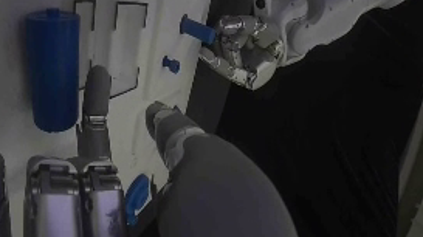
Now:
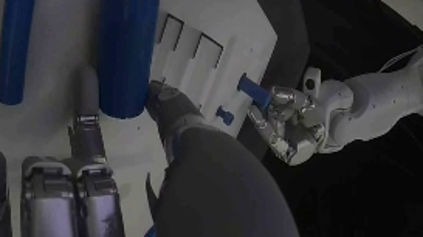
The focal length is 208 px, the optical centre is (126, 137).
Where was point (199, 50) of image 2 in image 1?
[119, 19]
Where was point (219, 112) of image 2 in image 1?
[164, 63]
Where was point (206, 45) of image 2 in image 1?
[127, 10]
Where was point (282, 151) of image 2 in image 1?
[242, 79]
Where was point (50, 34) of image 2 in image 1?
out of view
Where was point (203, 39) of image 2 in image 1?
[121, 6]
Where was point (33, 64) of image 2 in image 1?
out of view
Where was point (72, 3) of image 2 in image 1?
out of view
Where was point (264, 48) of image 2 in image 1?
out of view
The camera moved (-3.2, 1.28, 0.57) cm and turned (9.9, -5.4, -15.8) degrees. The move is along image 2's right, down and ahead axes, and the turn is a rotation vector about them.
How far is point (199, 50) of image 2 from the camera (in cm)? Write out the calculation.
Same point in image 1: (119, 19)
Lens distortion: too large to triangulate
Depth ≈ 16.1 cm
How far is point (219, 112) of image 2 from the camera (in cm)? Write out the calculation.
Same point in image 1: (164, 63)
Lens distortion: too large to triangulate
Depth ≈ 23.6 cm
